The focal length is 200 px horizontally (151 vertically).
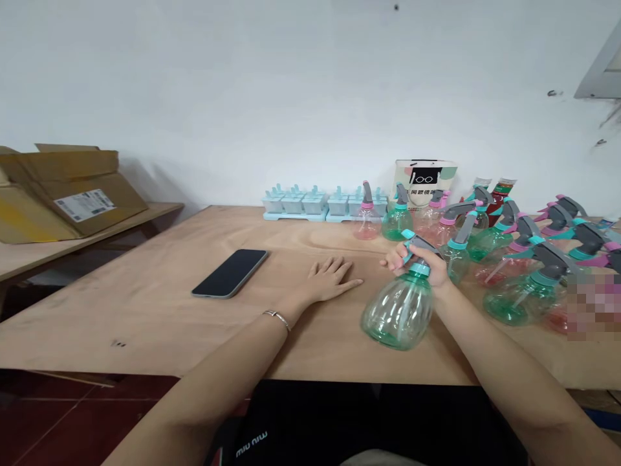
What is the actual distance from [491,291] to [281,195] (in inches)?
26.14

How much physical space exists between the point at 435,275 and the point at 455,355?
16.6 cm

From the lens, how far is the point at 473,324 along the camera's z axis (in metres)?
0.212

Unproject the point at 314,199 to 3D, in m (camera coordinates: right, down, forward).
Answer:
(0.017, -0.139, 0.648)

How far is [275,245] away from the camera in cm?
57.2

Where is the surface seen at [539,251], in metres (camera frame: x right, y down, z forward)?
(0.313, 0.034, 0.207)

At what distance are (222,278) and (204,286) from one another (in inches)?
1.33

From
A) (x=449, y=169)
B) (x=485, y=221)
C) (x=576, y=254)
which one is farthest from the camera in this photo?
(x=449, y=169)

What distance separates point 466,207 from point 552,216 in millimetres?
171

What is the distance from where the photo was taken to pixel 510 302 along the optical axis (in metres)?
0.286

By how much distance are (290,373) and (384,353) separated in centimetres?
13.6

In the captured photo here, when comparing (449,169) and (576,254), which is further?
(449,169)

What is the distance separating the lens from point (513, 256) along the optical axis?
24.9 cm

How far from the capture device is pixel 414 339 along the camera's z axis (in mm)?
238

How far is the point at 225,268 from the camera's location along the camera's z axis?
0.510m

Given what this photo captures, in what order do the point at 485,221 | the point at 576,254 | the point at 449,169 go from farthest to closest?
the point at 449,169
the point at 485,221
the point at 576,254

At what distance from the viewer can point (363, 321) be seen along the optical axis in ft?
0.842

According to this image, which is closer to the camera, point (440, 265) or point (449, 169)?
point (440, 265)

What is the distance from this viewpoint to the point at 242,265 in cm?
51.2

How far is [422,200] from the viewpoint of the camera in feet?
1.767

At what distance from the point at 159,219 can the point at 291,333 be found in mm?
894

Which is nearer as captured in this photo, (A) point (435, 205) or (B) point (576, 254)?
(B) point (576, 254)

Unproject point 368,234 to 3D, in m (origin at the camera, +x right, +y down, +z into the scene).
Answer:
(0.168, 0.007, 0.566)
